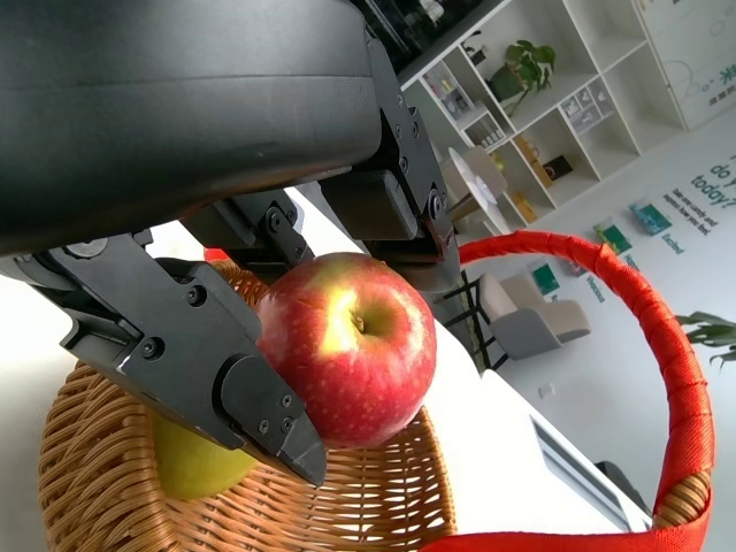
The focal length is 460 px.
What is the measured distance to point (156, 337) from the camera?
8.7cm

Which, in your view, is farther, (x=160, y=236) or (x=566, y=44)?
(x=566, y=44)

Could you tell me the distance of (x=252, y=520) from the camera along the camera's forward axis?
0.753 feet

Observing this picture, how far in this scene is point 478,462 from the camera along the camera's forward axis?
489 millimetres

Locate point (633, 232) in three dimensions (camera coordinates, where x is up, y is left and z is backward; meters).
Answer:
(0.310, -1.858, -3.253)

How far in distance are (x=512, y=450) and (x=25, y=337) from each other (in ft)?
1.763

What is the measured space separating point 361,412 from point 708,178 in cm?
379.9

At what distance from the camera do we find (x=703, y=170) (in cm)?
314.8

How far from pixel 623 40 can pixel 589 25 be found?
0.275 meters

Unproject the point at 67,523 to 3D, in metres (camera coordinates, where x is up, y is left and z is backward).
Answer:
(-0.068, 0.084, -0.123)

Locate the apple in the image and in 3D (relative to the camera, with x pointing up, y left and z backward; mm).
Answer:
[351,363], at (-26, 7, -134)

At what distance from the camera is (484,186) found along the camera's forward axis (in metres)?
3.133

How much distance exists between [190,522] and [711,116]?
435.0 cm

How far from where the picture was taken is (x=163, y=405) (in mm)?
90

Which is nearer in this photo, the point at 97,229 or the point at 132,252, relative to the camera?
the point at 97,229

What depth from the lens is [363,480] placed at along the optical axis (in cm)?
26.4

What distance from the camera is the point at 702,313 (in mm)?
1711

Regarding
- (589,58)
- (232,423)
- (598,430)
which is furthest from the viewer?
(589,58)
